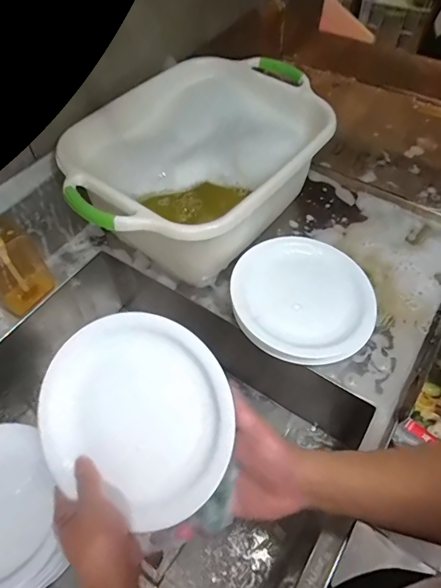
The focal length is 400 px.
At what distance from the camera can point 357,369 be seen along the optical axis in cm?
61.4

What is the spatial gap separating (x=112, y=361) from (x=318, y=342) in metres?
0.301

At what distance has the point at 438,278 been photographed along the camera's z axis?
720 millimetres

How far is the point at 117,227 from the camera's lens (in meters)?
0.537

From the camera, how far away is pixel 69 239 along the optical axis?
0.760 metres

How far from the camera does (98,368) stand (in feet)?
1.544

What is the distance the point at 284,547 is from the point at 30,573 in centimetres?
37.6

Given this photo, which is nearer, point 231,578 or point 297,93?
point 231,578

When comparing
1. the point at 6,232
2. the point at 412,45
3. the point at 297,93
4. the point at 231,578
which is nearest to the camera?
the point at 6,232

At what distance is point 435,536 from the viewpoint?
37.3 centimetres

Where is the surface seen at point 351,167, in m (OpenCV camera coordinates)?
(0.281, -0.271, 0.863)

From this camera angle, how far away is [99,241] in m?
0.750

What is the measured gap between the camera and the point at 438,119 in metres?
0.962

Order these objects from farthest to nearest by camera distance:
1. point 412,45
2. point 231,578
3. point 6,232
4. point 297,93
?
point 412,45, point 297,93, point 231,578, point 6,232

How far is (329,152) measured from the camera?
890 millimetres

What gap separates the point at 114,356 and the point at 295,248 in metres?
0.372

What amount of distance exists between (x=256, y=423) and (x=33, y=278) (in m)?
0.463

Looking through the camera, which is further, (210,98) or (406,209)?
(406,209)

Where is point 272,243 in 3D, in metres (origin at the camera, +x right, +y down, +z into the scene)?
(0.091, -0.088, 0.707)

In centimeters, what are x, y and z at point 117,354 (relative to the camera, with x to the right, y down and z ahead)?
(-11.9, 7.0, 46.7)

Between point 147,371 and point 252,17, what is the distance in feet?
2.929

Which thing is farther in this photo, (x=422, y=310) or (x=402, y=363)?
(x=422, y=310)

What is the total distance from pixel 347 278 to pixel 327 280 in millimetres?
33
